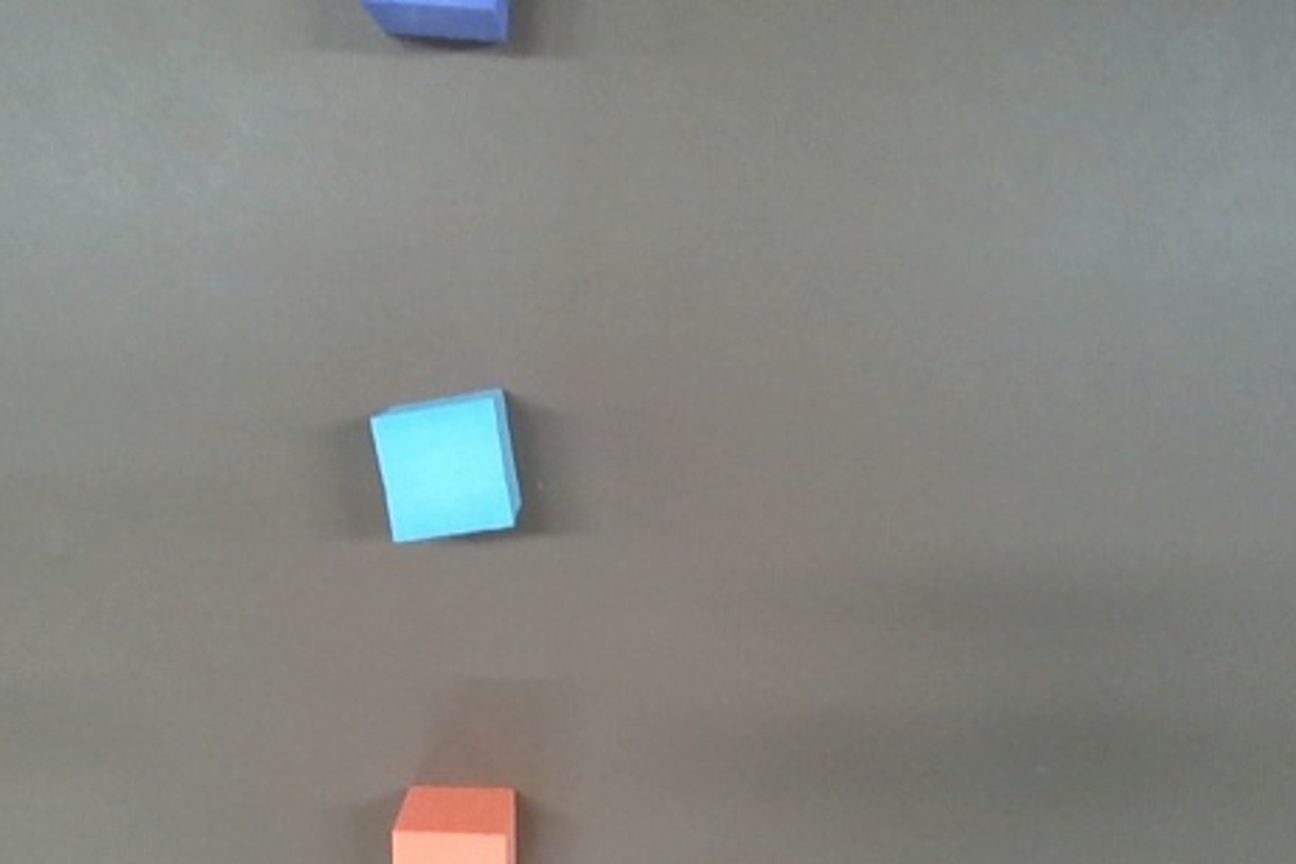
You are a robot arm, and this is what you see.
**Question:** camera to the orange block at x=455, y=831 distance pls
A. 35.5 centimeters
B. 57.4 centimeters
**Answer:** B

**Question:** camera to the blue block at x=444, y=447 distance pls
A. 52.3 centimeters
B. 25.9 centimeters
C. 214.2 centimeters
D. 105.9 centimeters
**Answer:** A

**Question:** Can the hand, opened 10 centimeters, get around the blue block at x=444, y=447?
A. No
B. Yes
**Answer:** B

